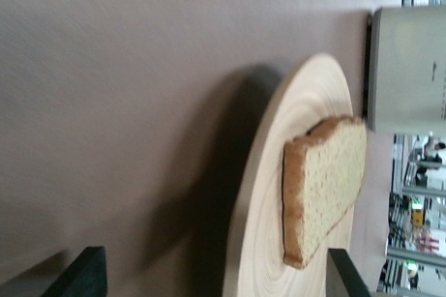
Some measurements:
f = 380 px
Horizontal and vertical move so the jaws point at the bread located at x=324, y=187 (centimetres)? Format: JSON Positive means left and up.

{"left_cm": -7.7, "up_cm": 0.4}

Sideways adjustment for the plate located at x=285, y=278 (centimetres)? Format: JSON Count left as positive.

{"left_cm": -4.4}

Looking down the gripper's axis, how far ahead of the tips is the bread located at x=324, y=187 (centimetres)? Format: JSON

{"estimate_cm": 13.4}

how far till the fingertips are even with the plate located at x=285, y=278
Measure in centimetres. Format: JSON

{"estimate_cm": 11.4}

